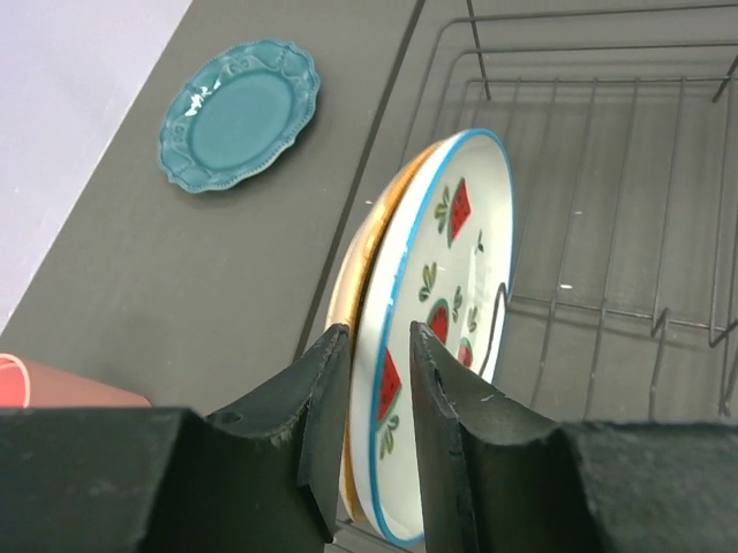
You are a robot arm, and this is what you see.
Operator: Is the salmon-pink cup right of the gripper or left of it?
Robot: Left
Operator: Along the line the hand is pointing, how far ahead of the fingertips does the teal scalloped plate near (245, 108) lie?
Robot: Roughly 39.4 cm
Operator: What forward advance puts the fingertips level with the salmon-pink cup?
Robot: Roughly 5.3 cm
Operator: How far laterally do the gripper fingers have to travel to be aligned with the teal scalloped plate?
Robot: 15.3 cm left
